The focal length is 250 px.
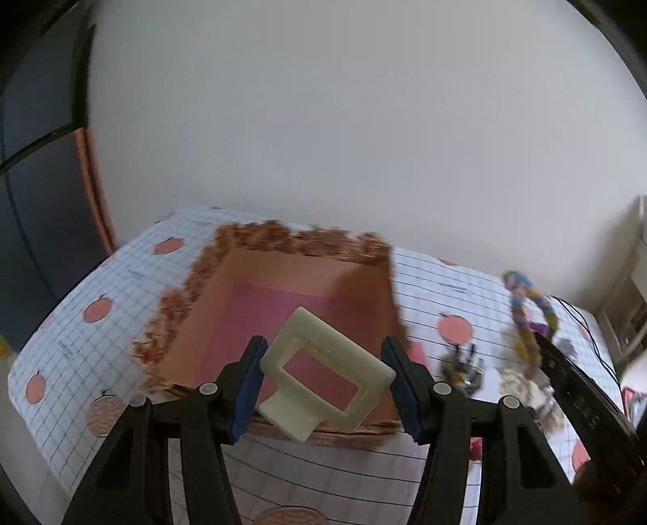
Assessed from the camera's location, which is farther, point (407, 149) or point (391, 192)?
point (391, 192)

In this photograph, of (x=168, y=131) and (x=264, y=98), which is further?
(x=168, y=131)

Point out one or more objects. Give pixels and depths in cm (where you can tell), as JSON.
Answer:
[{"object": "open cardboard box", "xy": [194, 299], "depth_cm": 25.7}, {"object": "dark spiky toy", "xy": [463, 366], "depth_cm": 27.0}, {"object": "cream rectangular clip", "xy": [324, 364]}]

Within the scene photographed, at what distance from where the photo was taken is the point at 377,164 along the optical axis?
19.23 inches

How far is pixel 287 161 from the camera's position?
0.548 m

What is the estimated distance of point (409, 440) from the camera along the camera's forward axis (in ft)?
0.728

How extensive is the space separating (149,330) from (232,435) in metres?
0.167

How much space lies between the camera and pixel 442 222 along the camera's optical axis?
50.9 centimetres

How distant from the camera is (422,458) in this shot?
7.98 inches

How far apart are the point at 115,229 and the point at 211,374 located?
135.5 cm

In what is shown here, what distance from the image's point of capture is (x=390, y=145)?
1.486ft

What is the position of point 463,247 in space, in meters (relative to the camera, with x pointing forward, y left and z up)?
(0.522, -0.338, 0.072)

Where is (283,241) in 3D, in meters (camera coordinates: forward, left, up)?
(0.334, 0.053, 0.049)

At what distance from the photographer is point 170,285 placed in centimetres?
37.6

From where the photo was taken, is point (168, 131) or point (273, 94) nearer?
point (273, 94)

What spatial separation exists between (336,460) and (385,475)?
0.183ft

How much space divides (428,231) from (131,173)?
1.115 metres

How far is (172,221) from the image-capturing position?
0.554 metres
